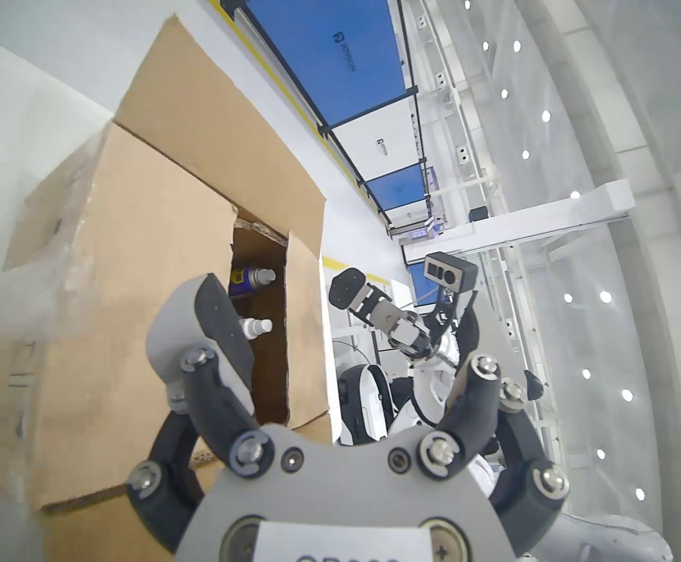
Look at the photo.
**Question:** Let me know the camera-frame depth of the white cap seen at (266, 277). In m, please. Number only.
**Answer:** 0.36

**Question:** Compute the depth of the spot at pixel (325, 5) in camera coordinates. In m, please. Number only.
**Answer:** 1.72

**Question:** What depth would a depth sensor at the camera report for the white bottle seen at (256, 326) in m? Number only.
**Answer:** 0.30

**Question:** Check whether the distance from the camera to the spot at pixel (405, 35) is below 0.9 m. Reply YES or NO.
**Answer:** NO.

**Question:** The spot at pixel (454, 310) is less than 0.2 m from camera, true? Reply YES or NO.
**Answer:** NO.

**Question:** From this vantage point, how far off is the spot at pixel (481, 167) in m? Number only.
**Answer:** 6.31

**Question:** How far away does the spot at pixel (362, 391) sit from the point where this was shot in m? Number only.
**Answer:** 1.85

